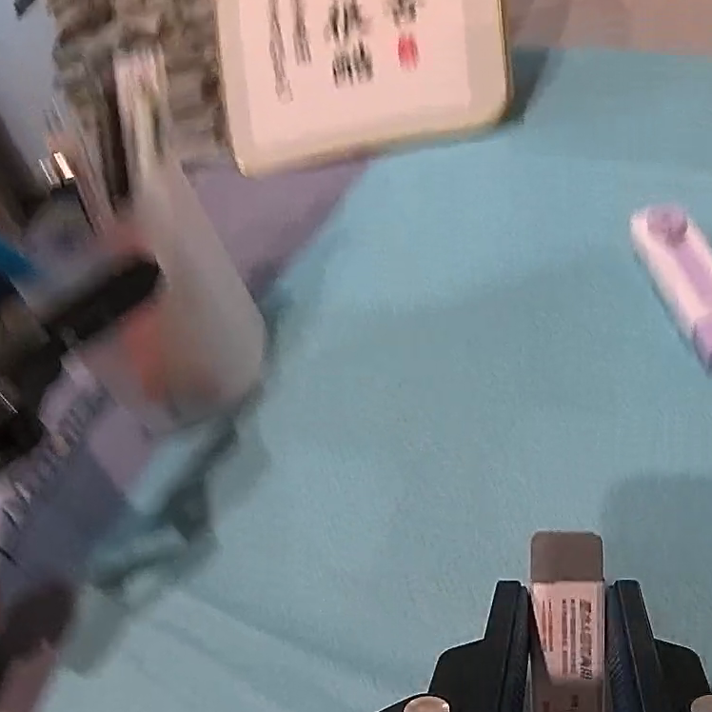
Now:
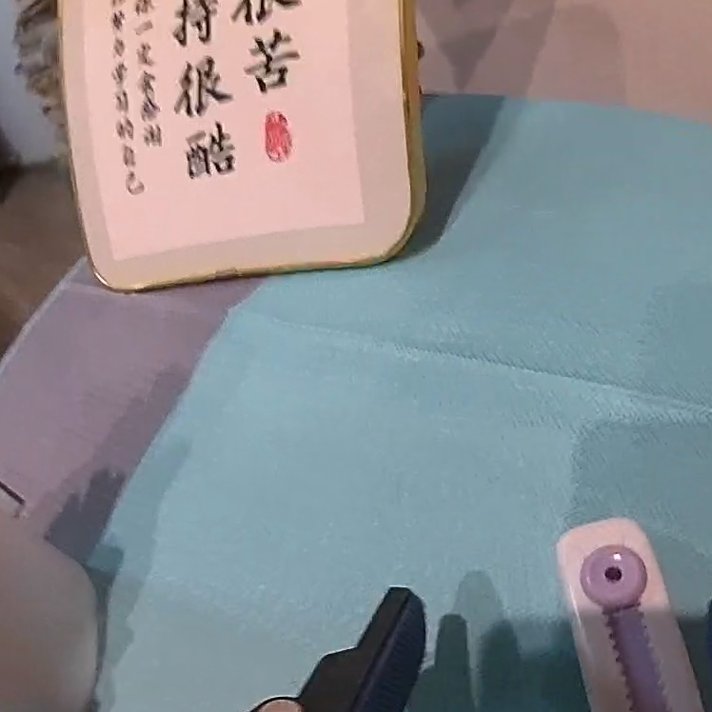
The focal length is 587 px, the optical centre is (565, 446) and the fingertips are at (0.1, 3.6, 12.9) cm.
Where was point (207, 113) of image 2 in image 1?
[351, 40]
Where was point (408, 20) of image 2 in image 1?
out of view
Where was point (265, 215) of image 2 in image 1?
[394, 104]
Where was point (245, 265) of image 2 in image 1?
[375, 136]
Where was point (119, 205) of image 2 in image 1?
[266, 108]
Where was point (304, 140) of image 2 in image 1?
[427, 55]
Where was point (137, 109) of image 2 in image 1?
[289, 39]
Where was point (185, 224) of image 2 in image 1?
[325, 115]
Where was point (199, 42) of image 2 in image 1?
out of view
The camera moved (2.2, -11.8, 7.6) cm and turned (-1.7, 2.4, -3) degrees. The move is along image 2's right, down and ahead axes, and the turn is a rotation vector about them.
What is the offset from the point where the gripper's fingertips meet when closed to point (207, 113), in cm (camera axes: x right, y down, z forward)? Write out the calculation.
Same point in image 1: (351, 40)
Lens distortion: too large to triangulate
Estimated depth ≈ 17.7 cm
Right of the camera ≈ -14.5 cm
Down from the camera ≈ -13.5 cm
From the fingertips = (right, down, depth) - fingertips = (-14.5, -13.5, 17.7) - (0.1, 3.6, 12.9) = (-14.6, -17.1, 4.8) cm
Is that point where the fingertips would close? no
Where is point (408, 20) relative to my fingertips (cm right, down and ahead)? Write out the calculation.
Same point in image 1: out of view, so can't triangulate
Estimated depth ≈ 16.0 cm
Right of the camera ≈ -5.5 cm
Down from the camera ≈ -14.9 cm
From the fingertips = (right, down, depth) - fingertips = (-5.5, -14.9, 16.0) - (0.1, 3.6, 12.9) = (-5.6, -18.5, 3.1) cm
Is that point where the fingertips would close? no
